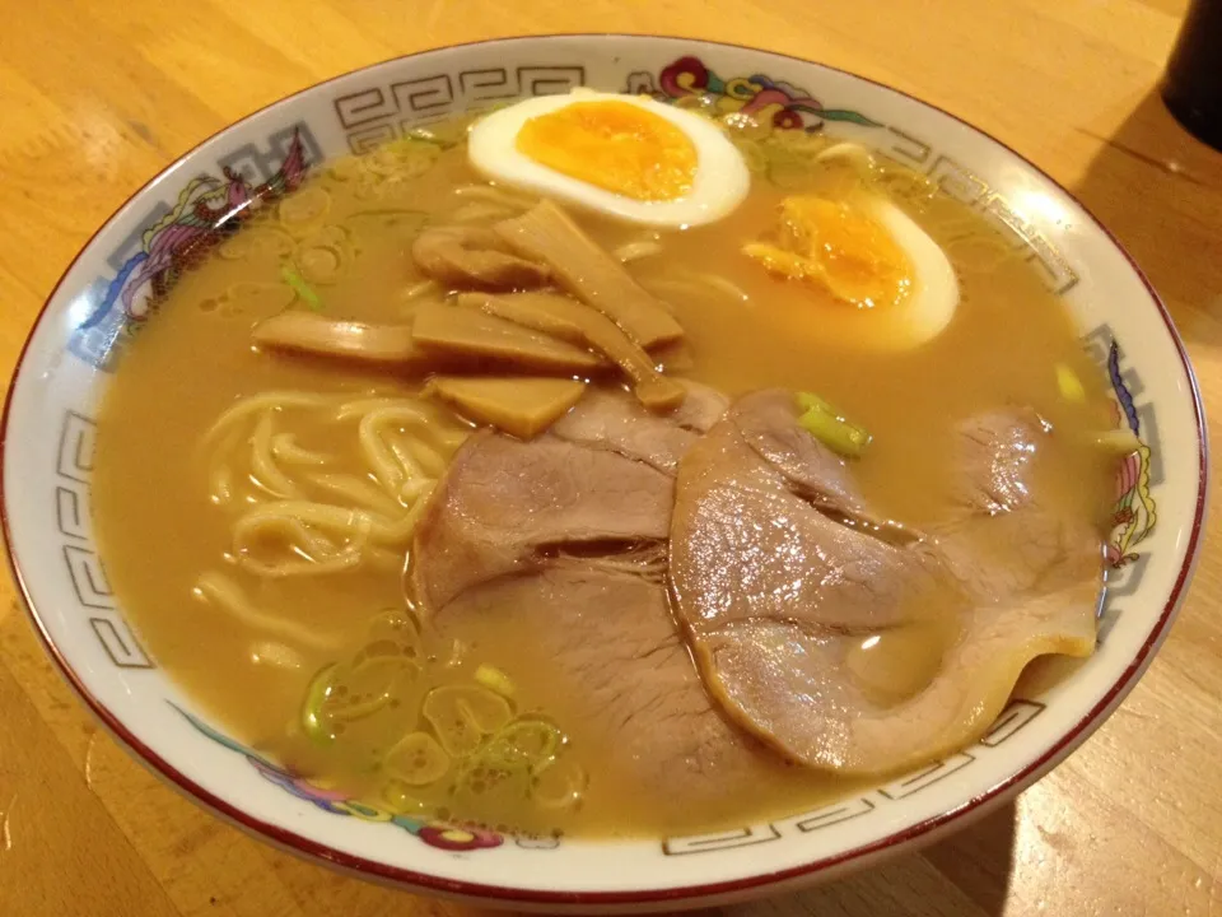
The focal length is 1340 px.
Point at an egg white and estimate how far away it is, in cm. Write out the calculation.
Position in the image: (544, 181)
Edges: (467, 140), (750, 184)
Size in pixels = √((750 − 467)² + (184 − 140)²) = 286 px
Actual size ≈ 5.7 cm
Distance from the camera = focal length × actual size ÷ size in pixels = 1340 × 5.7 ÷ 286 = 26.7 cm
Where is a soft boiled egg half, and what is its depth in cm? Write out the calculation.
Position in the image: (612, 158)
Edges: (470, 133), (750, 181)
Size in pixels = √((750 − 470)² + (181 − 133)²) = 284 px
Actual size ≈ 5.7 cm
Distance from the camera = focal length × actual size ÷ size in pixels = 1340 × 5.7 ÷ 284 = 26.9 cm
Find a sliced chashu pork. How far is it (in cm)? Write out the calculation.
Position in the image: (854, 580)
Edges: (671, 568), (1091, 610)
Size in pixels = √((1091 − 671)² + (610 − 568)²) = 422 px
Actual size ≈ 6.2 cm
Distance from the camera = focal length × actual size ÷ size in pixels = 1340 × 6.2 ÷ 422 = 19.7 cm
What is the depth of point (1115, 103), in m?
0.305
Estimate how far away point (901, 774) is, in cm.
17.9
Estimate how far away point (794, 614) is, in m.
0.194
